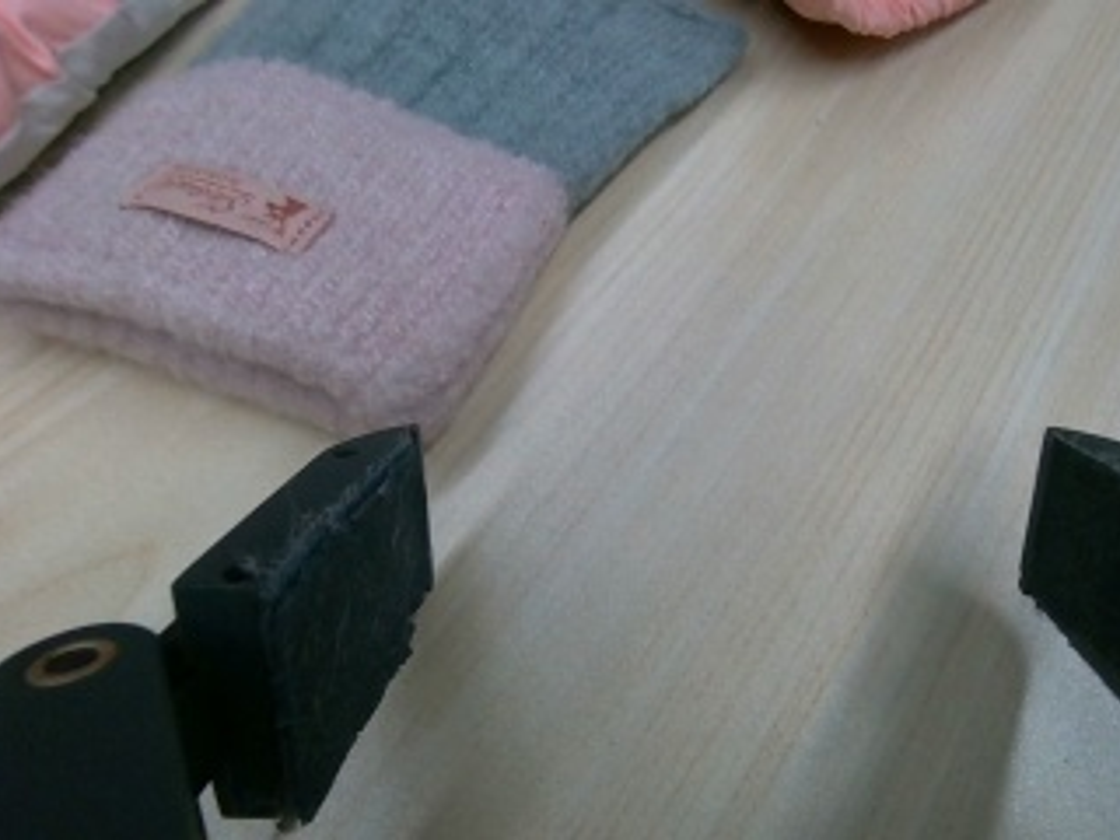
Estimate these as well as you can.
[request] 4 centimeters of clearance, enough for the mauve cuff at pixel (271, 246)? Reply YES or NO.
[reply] NO
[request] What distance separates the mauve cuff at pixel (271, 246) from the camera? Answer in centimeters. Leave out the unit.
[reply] 11.0
